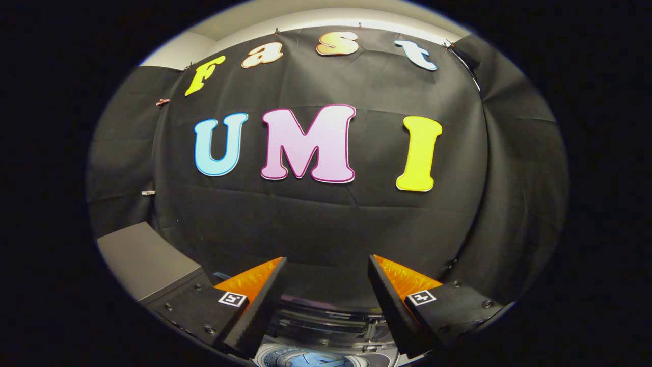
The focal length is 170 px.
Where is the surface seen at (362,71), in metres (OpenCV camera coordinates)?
(0.125, -0.521, 0.467)

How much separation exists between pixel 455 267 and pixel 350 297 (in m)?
0.537

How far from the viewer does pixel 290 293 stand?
2.259 feet

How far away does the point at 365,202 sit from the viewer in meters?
0.557

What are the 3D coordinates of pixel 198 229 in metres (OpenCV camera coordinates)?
(-0.724, 0.244, 0.687)

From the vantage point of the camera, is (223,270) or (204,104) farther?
(223,270)

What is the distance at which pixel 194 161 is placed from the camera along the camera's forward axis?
1.974 ft

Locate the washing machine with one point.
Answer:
[321,326]

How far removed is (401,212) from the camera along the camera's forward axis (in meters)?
0.547

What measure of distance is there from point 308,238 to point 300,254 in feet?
0.325

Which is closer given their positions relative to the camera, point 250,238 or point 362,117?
point 362,117

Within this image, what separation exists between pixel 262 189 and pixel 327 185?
9.90 inches

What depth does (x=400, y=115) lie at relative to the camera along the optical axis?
0.491m

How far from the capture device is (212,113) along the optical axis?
54.6 centimetres

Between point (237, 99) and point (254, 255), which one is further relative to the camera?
point (254, 255)

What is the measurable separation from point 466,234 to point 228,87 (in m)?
1.308

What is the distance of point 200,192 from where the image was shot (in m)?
0.635

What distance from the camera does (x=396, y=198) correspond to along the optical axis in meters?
0.542
